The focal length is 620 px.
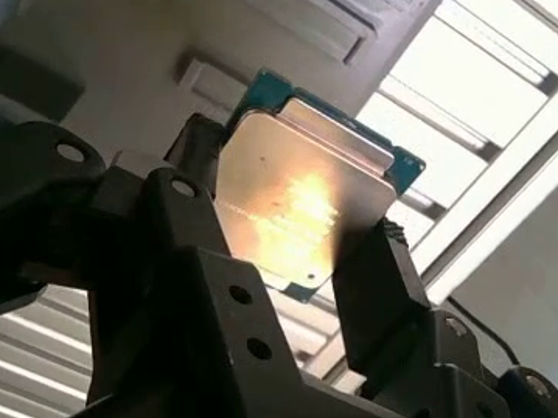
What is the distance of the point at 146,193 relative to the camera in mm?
109

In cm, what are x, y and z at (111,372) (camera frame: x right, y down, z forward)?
(-2.5, 2.5, 9.2)

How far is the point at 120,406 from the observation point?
0.072 m

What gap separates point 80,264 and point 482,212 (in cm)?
25.2

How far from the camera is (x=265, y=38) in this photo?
0.255 meters

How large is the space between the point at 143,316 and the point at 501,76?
0.230 meters

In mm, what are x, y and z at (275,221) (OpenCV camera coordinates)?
(-1, 3, 146)

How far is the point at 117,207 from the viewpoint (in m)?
0.105

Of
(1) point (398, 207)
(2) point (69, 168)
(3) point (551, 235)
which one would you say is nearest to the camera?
(2) point (69, 168)

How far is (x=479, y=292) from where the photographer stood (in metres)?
1.431

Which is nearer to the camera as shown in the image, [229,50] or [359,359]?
[359,359]

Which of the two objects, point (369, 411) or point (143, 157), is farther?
point (143, 157)

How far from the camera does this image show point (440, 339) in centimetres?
11.2

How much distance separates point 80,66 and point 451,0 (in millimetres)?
158

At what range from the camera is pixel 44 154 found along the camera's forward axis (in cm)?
10.1

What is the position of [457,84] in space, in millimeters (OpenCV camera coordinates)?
(80, -55, 275)

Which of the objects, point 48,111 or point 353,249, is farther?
point 48,111

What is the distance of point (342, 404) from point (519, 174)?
24.8cm

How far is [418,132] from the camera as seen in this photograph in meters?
0.287

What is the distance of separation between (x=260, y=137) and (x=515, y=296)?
1437mm

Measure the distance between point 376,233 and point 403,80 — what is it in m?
0.144

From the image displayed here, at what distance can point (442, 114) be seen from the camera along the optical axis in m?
0.283

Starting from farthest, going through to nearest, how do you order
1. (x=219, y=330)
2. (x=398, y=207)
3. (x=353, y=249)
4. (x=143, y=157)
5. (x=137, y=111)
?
1. (x=398, y=207)
2. (x=137, y=111)
3. (x=353, y=249)
4. (x=143, y=157)
5. (x=219, y=330)
